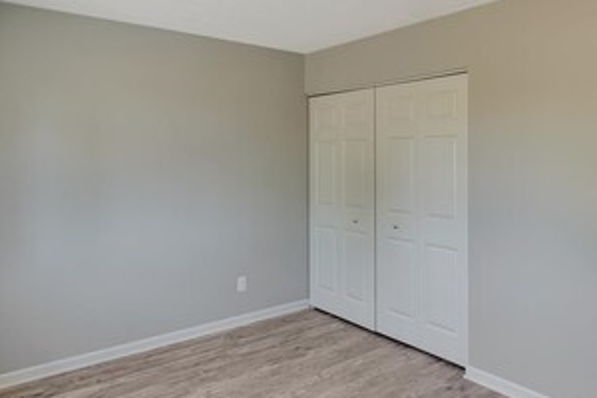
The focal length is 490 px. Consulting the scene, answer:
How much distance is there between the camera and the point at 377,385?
3.15 meters

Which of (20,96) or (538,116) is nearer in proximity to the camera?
(538,116)

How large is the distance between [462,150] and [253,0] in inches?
65.2

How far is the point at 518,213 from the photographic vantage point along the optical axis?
282 centimetres

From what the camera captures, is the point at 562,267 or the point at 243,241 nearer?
the point at 562,267

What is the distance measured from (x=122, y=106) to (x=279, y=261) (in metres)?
1.86

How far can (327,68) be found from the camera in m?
4.24

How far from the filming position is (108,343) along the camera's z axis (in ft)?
12.1

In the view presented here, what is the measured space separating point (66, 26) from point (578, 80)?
3.20 meters

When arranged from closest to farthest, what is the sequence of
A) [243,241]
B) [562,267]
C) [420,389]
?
[562,267] → [420,389] → [243,241]

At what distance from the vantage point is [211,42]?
3.95 meters

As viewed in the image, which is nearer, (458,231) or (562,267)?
(562,267)

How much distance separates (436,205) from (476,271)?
1.83 feet

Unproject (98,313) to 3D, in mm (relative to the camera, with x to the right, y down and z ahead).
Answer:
(-1349, 770, 3628)

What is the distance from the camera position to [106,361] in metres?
3.66

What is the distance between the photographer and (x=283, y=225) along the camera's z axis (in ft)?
14.8

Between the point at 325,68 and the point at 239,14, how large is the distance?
1153 mm

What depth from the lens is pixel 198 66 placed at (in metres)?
3.90

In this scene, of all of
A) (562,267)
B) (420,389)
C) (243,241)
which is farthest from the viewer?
(243,241)

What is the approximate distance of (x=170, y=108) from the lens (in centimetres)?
381

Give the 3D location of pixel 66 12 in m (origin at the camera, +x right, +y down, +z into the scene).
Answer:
(-1.50, -1.25, 3.35)

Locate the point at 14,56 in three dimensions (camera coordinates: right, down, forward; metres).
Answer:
(-1.75, -0.91, 3.23)

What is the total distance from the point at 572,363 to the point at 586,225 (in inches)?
29.8
